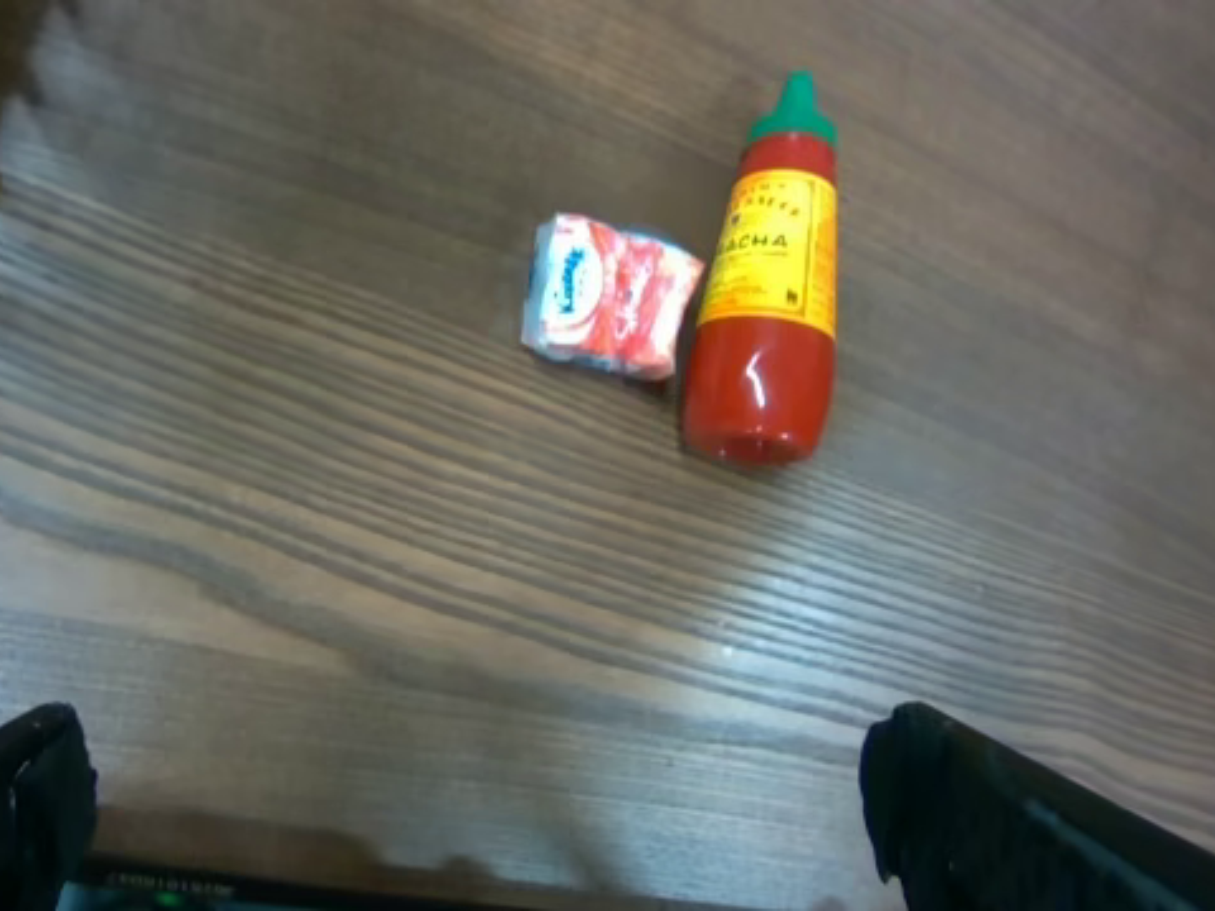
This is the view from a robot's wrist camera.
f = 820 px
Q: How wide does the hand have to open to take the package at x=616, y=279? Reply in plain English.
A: Around 2.5 inches across.
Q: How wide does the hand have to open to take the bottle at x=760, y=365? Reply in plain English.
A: Around 1.9 inches across.
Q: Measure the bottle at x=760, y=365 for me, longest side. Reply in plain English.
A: Around 7.0 inches, longest side.
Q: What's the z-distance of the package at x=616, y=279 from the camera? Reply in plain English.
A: Depth: 13.2 inches.
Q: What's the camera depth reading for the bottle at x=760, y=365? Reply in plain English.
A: Depth: 13.2 inches.
